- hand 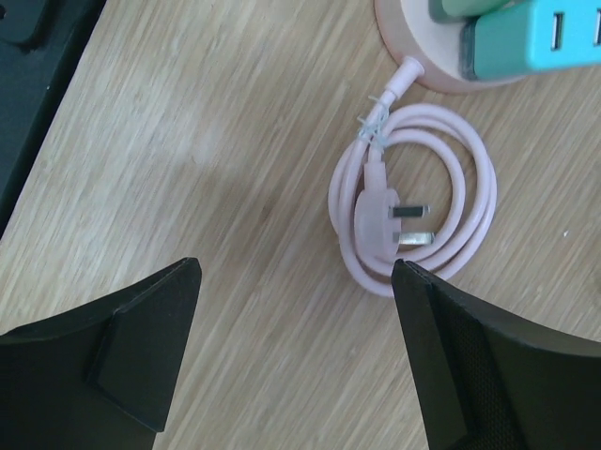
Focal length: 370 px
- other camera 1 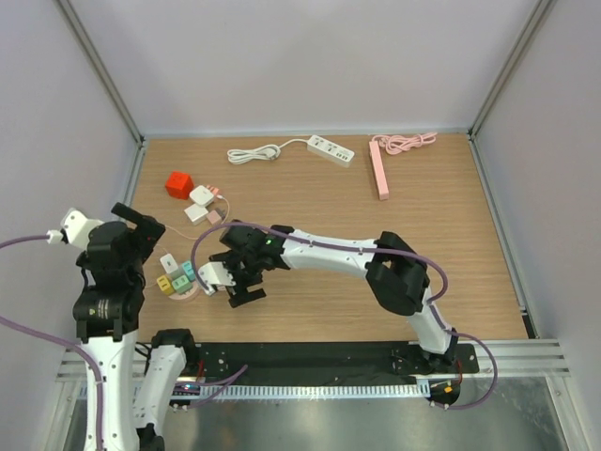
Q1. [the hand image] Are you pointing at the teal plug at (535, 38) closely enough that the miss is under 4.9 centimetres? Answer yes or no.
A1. No

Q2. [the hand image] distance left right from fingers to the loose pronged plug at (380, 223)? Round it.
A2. 4 centimetres right

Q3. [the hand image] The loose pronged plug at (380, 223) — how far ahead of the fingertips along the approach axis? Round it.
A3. 4 centimetres

